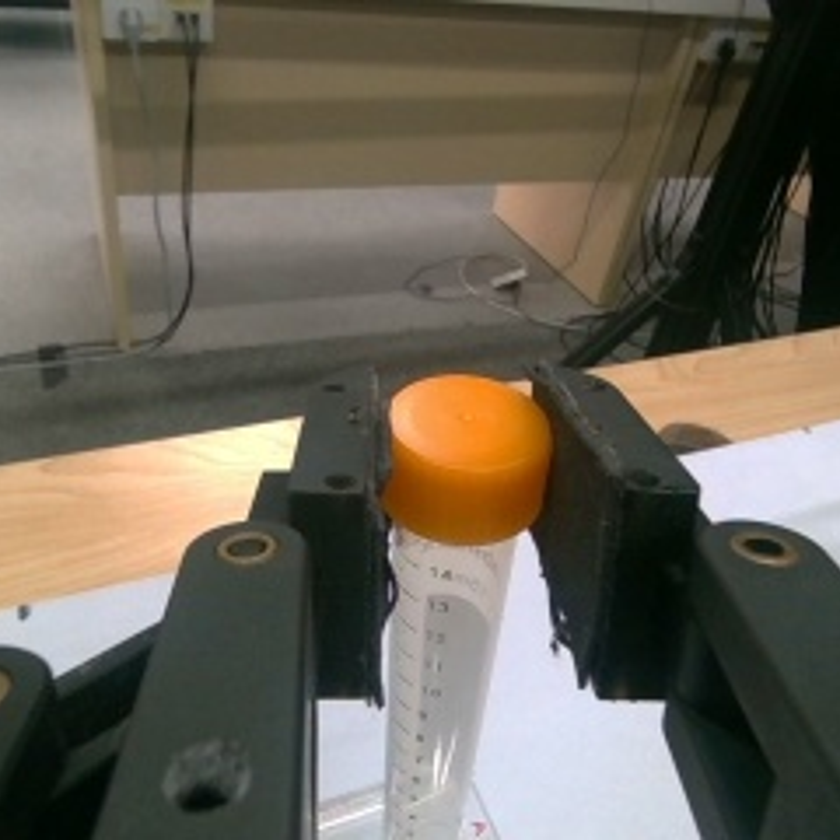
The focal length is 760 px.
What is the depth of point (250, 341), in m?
1.656
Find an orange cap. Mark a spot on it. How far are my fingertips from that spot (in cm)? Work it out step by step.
Where the fingertips would meet: at (444, 433), depth ≈ 11.2 cm
Orange cap: at (474, 442), depth ≈ 8.9 cm
Forward = object depth - fingertip depth = 8.9 - 11.2 = -2.3 cm
Right of the fingertips ≈ 0.1 cm
Down from the fingertips ≈ 0.1 cm
Total distance = √(forward² + right² + down²) = √((-2.3)² + 0.1² + 0.1²) = 2.3 cm
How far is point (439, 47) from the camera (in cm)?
136.9
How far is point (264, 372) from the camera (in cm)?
156.8
